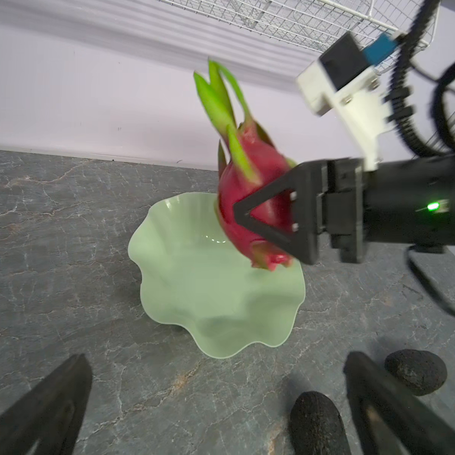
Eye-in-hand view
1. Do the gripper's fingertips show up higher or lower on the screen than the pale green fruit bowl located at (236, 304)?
Lower
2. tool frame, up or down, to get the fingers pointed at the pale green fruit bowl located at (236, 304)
down
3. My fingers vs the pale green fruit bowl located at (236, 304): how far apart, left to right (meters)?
0.038 right
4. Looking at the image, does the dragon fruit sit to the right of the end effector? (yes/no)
Yes
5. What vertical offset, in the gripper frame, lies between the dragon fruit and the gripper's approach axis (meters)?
0.030 up
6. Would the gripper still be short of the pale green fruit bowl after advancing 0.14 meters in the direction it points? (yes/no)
Yes
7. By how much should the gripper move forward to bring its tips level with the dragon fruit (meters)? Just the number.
0.158
